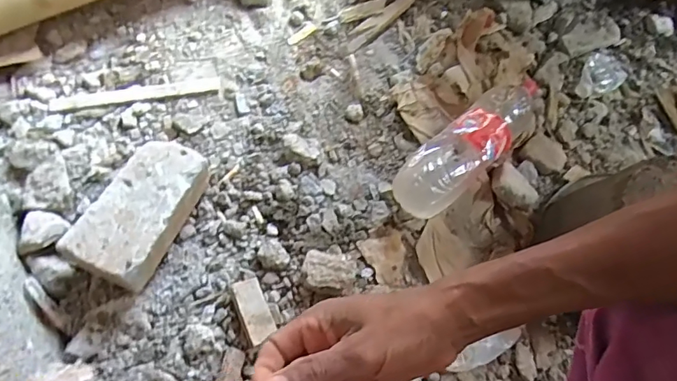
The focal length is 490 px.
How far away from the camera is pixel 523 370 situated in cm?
66.5

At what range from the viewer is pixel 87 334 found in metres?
0.635

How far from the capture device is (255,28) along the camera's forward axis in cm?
90.1

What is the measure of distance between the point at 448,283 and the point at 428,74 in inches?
23.63

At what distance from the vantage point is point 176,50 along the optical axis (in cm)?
88.3

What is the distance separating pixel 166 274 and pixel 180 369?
13.3 centimetres

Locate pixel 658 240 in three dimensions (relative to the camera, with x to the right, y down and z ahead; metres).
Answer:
(0.195, 0.031, 0.295)

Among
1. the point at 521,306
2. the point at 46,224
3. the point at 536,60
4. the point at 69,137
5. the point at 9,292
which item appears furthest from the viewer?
the point at 536,60

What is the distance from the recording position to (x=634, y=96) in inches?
35.28

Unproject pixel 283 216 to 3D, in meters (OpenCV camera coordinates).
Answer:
(-0.082, 0.039, 0.727)

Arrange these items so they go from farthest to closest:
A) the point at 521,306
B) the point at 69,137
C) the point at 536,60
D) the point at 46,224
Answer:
the point at 536,60, the point at 69,137, the point at 46,224, the point at 521,306

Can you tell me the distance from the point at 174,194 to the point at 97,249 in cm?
11.6

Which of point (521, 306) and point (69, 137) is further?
point (69, 137)

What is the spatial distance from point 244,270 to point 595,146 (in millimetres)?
631

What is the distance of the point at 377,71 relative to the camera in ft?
2.871

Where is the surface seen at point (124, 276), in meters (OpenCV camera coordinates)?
(-0.267, 0.108, 0.607)

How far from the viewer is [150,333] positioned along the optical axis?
643 mm

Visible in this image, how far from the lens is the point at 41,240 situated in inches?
26.11

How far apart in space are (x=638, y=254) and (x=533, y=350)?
433 mm

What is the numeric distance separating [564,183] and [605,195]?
0.527 feet

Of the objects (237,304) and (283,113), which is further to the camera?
(283,113)

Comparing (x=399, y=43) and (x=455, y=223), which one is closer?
(x=455, y=223)

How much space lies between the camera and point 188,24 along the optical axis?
0.913 meters
